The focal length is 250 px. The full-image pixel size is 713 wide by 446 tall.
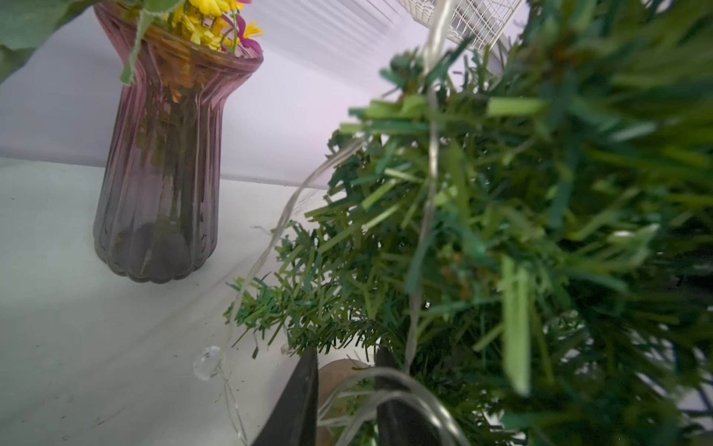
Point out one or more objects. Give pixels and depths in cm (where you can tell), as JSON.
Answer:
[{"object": "string lights", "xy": [282, 223]}, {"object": "tree", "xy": [520, 231]}, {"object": "vase", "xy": [162, 174], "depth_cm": 19.2}]

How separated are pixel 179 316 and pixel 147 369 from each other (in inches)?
1.80

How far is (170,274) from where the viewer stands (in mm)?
244

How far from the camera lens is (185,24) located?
0.139 metres

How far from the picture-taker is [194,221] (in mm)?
232

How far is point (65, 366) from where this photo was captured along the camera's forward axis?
0.180 meters

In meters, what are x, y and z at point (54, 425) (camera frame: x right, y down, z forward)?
(-0.191, 0.125, 0.160)

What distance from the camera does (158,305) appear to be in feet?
0.771

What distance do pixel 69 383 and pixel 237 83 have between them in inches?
9.11

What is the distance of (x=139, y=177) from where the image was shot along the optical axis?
0.629 feet

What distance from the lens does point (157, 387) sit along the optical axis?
0.196m

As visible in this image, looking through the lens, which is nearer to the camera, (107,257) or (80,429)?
(80,429)

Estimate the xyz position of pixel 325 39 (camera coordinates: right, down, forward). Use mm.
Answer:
(-38, -252, 375)

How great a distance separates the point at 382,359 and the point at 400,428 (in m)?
0.027

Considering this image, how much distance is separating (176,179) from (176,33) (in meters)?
0.098

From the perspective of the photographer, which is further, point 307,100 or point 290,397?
point 307,100

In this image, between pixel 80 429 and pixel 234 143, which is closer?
pixel 80 429

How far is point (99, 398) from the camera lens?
178 millimetres
